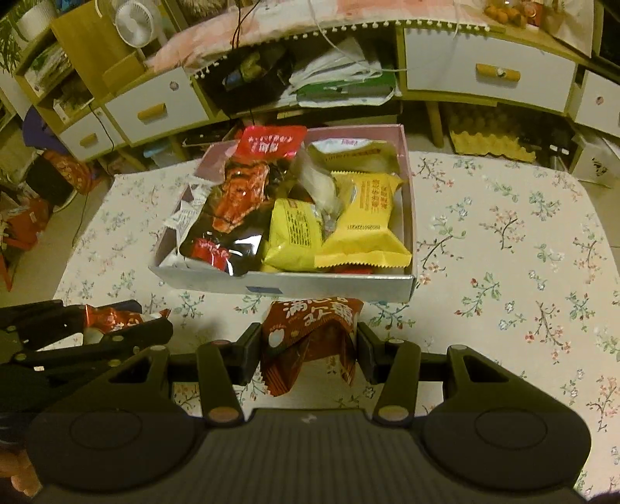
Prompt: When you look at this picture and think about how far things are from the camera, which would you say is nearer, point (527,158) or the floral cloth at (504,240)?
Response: The floral cloth at (504,240).

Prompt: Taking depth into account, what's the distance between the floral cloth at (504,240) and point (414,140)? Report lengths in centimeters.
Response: 65.3 cm.

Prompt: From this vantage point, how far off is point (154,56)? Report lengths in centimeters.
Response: 65.3 cm.

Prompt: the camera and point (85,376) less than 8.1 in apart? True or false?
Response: True.

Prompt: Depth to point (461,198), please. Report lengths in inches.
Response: 10.7 in.

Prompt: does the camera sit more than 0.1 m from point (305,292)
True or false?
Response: True.

